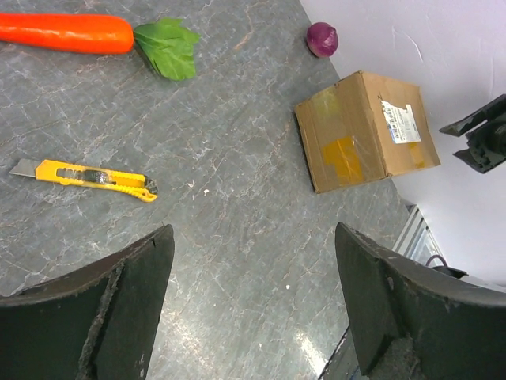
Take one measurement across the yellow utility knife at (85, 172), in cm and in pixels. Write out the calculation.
Actual size ~ 2.2 cm
Edge pixels: (83, 185), (87, 166)
Size in pixels = sqrt((87 - 83)**2 + (185 - 166)**2) = 19 px
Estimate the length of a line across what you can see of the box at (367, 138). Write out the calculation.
Actual size ~ 17.4 cm
Edge pixels: (352, 74), (377, 179)
Size in pixels = sqrt((377 - 352)**2 + (179 - 74)**2) = 108 px
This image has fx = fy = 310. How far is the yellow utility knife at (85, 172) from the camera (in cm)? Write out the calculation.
Depth = focal length * actual size / size in pixels = 310 * 2.2 / 19 = 35.9 cm
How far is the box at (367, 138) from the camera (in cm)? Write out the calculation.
Depth = focal length * actual size / size in pixels = 310 * 17.4 / 108 = 49.9 cm
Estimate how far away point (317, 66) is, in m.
0.709
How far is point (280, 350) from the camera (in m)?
0.462
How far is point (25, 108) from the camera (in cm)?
33.0
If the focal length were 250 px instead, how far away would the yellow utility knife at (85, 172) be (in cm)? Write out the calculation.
Depth = focal length * actual size / size in pixels = 250 * 2.2 / 19 = 28.9 cm
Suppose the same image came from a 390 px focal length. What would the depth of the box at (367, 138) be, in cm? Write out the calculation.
Depth = focal length * actual size / size in pixels = 390 * 17.4 / 108 = 62.8 cm
